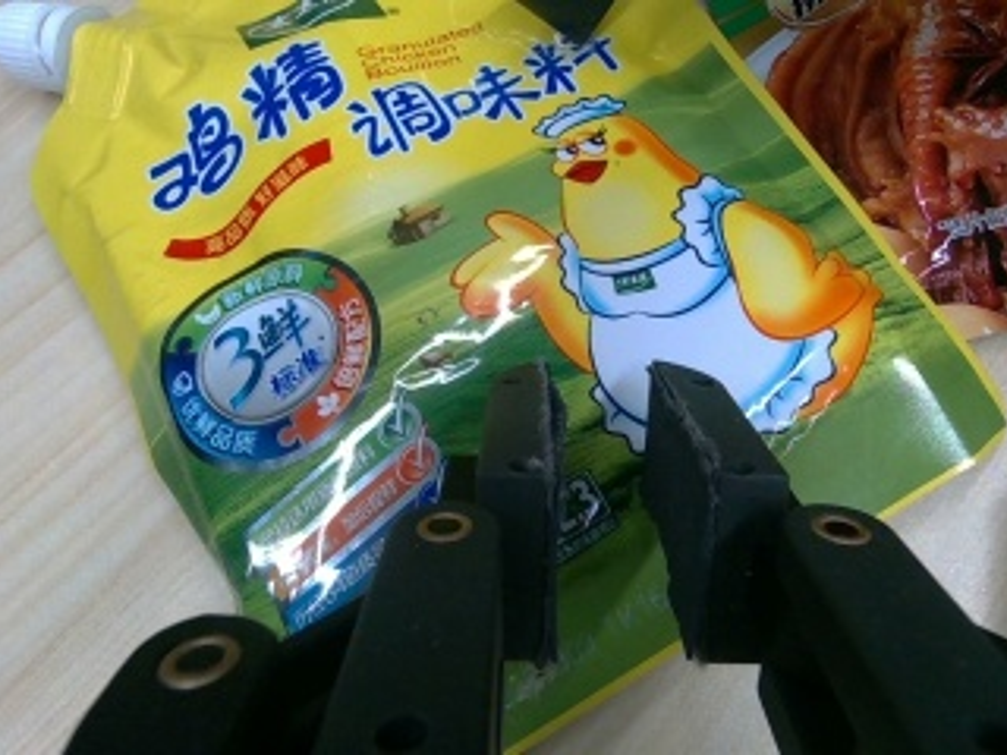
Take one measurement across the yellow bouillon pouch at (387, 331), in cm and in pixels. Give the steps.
Physical span: about 13.6 cm
Edges: (165, 474), (760, 95)
Span in the image = sqrt((760 - 165)^2 + (474 - 95)^2) = 705 px
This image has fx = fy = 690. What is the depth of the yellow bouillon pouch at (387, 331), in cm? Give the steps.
Distance from the camera = focal length * physical span / span in the image = 690 * 13.6 / 705 = 13.3 cm
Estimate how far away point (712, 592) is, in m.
0.074
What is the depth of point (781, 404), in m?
0.113
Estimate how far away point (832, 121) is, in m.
0.147
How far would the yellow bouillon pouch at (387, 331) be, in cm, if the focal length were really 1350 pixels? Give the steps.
Distance from the camera = focal length * physical span / span in the image = 1350 * 13.6 / 705 = 26.0 cm
